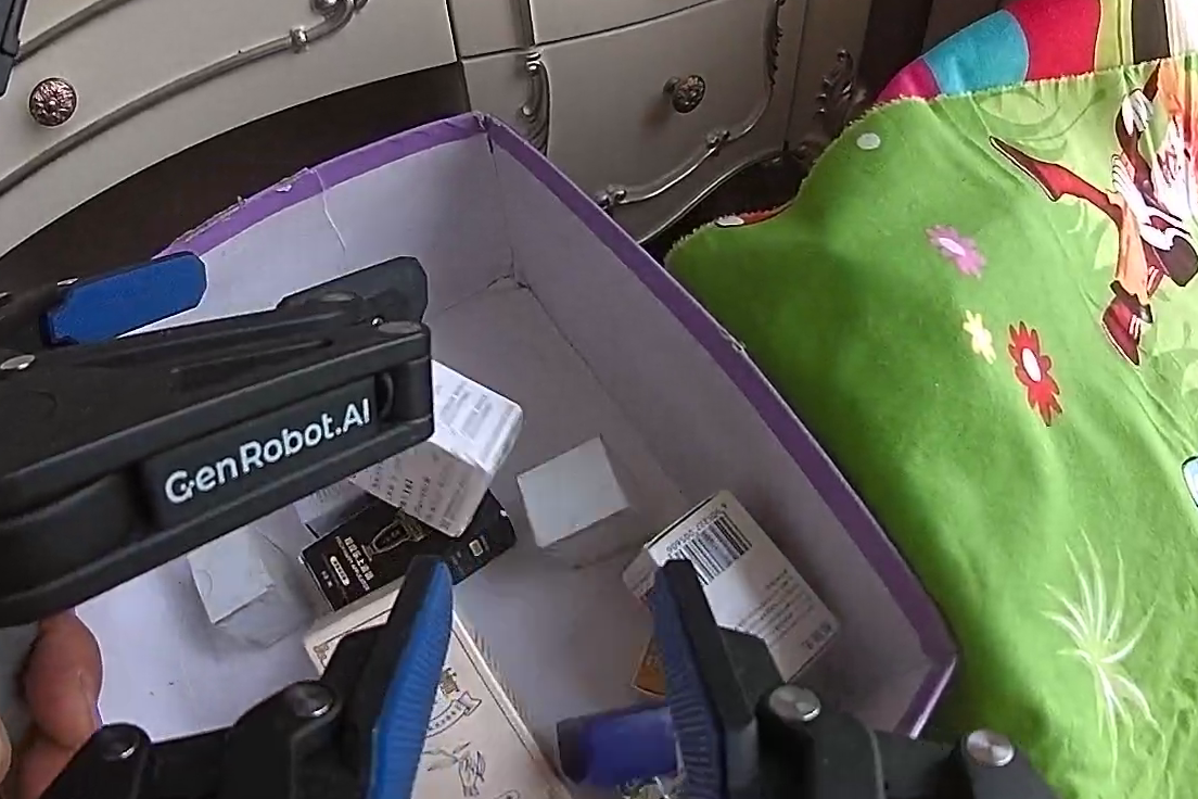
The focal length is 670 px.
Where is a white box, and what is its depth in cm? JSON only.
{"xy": [583, 516], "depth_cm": 26.6}
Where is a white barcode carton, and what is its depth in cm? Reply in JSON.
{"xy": [751, 585], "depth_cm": 21.2}
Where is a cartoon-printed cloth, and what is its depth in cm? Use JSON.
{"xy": [1029, 305], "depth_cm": 19.6}
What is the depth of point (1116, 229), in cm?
23.5
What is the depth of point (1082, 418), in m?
0.183
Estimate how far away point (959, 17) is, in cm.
38.4
